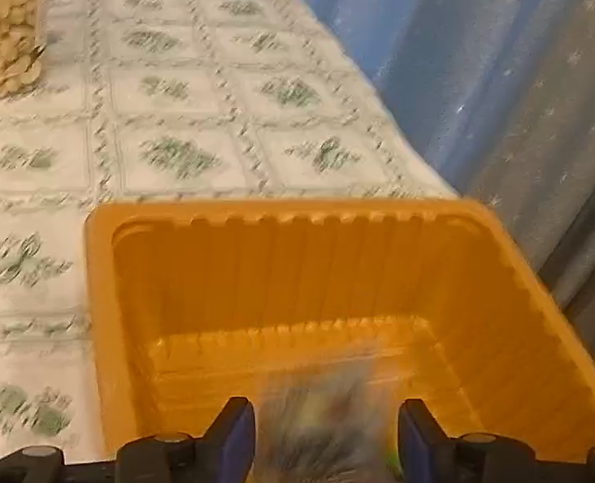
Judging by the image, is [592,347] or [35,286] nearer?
[35,286]

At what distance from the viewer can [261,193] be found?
0.385m

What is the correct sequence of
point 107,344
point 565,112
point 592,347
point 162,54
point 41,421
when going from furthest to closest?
1. point 592,347
2. point 565,112
3. point 162,54
4. point 41,421
5. point 107,344

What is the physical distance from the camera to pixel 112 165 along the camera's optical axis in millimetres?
369

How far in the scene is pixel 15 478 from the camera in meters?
0.085

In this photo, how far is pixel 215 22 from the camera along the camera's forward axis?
56.1 cm

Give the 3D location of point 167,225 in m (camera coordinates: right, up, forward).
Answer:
(-0.056, 0.007, 0.261)

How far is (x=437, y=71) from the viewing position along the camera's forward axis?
2.921 ft

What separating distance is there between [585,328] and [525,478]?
134.5 cm

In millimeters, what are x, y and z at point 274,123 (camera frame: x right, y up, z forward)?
(-18, 88, 448)

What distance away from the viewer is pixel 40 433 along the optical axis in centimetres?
23.7

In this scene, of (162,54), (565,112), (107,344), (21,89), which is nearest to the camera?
(107,344)

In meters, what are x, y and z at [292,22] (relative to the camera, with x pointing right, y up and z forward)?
(-0.007, 0.228, 0.605)

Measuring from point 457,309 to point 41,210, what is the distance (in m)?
0.241

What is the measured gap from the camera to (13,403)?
0.795ft

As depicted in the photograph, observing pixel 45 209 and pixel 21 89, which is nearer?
pixel 45 209

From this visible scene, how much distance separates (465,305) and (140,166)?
0.214 meters

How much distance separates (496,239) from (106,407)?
0.705 feet

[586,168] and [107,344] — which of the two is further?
[586,168]

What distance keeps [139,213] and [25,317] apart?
8.3cm

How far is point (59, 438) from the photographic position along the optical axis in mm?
238

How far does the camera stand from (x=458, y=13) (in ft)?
2.708

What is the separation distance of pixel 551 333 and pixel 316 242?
0.122 m
